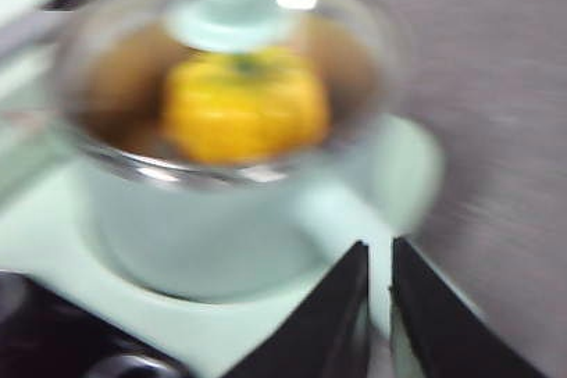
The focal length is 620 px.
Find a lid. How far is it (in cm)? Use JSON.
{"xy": [225, 67], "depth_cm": 33.2}
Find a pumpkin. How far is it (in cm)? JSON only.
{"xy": [235, 109], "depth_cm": 31.6}
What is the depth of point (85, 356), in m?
0.264
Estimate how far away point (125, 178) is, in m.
0.238
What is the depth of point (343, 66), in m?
0.331
